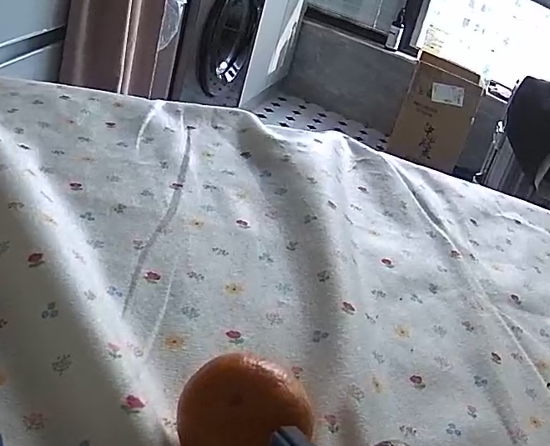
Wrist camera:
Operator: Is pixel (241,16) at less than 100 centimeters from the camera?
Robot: No.
